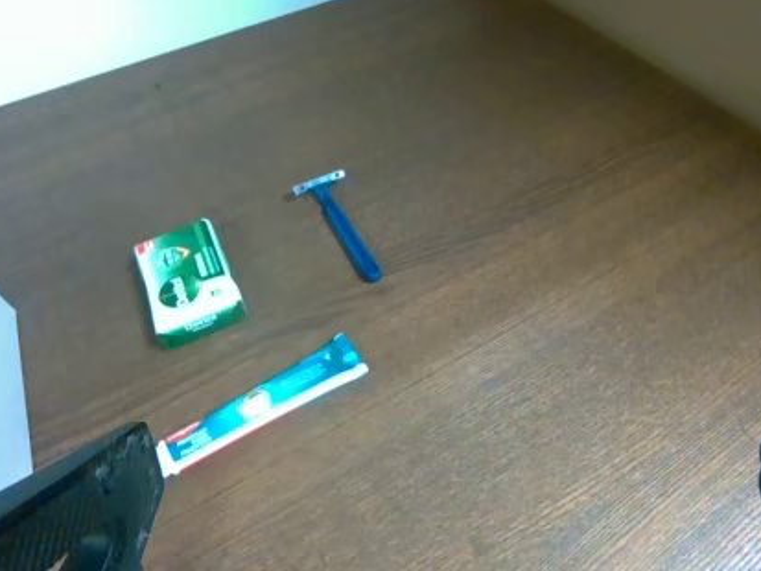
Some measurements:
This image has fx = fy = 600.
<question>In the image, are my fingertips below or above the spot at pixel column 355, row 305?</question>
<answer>below</answer>
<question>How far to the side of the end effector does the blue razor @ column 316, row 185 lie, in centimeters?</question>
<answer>left: 11.0 centimeters</answer>
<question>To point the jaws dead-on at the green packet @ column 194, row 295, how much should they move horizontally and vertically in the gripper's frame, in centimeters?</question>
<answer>left: 17.0 centimeters, down: 13.1 centimeters</answer>
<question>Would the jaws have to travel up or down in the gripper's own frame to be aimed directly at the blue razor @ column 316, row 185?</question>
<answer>down</answer>
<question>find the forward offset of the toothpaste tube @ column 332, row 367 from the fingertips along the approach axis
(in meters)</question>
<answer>approximately 0.242 meters</answer>
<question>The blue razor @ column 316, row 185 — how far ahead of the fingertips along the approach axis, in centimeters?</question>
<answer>approximately 40.1 centimeters</answer>
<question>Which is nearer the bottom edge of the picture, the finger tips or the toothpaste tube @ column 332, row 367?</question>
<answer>the finger tips</answer>
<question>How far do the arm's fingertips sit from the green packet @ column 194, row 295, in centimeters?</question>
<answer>approximately 35.0 centimeters</answer>
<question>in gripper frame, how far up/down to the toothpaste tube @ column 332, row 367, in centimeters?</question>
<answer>down: 16.4 centimeters</answer>
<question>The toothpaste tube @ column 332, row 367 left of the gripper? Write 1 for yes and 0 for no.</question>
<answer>1</answer>
